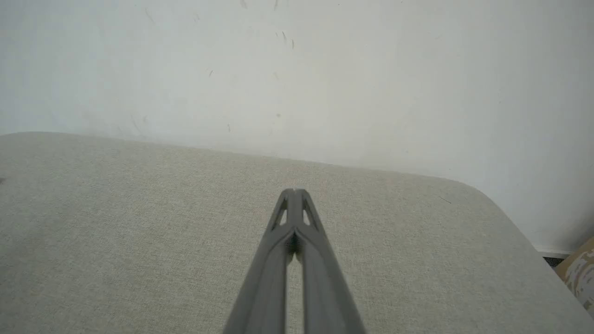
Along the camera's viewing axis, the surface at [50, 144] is four hundred forty-two millimetres out.
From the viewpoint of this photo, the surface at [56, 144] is four hundred forty millimetres away.
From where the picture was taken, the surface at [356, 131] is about five hundred thirty-eight millimetres away.
